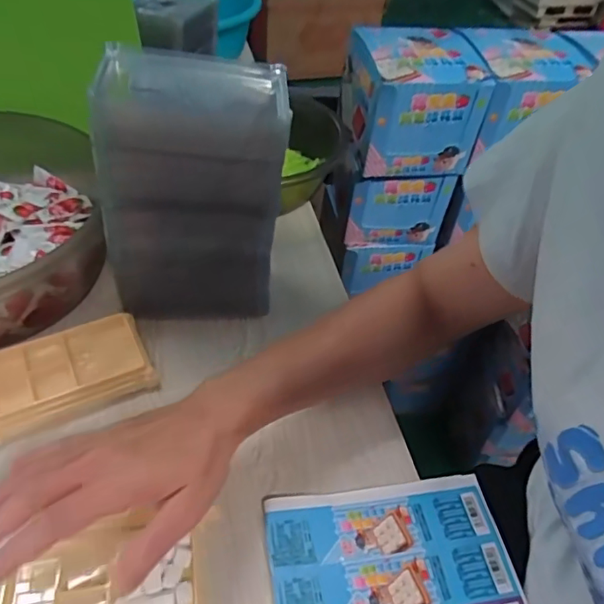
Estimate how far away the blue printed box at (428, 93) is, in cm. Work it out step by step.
Edge pixels: (342, 84), (495, 84)
Physical span ≈ 20.3 cm
Span in pixels = 495 - 342 = 153 px
Focal length ≈ 540 px
Depth = focal length × physical span / span in pixels = 540 × 20.3 / 153 = 71.6 cm
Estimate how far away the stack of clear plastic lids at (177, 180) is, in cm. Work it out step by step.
Edge pixels: (189, 53), (189, 317)
Physical span ≈ 23.2 cm
Span in pixels = 317 - 53 = 264 px
Depth = focal length × physical span / span in pixels = 540 × 23.2 / 264 = 47.5 cm
